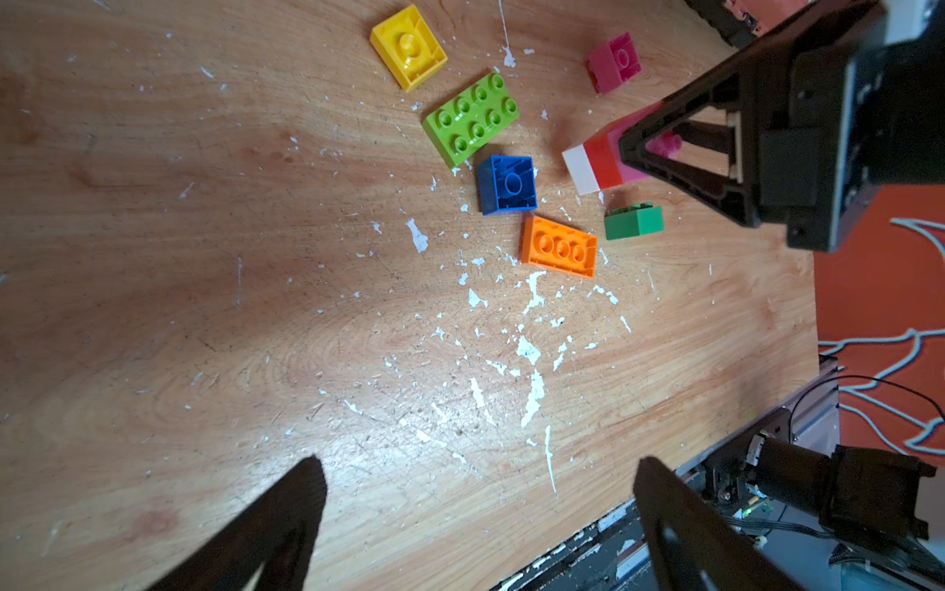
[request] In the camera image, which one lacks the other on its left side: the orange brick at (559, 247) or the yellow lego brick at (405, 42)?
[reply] the yellow lego brick
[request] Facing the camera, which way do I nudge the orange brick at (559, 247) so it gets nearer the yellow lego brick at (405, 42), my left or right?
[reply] right
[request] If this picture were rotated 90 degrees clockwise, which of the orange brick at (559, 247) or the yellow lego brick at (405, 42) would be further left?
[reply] the orange brick
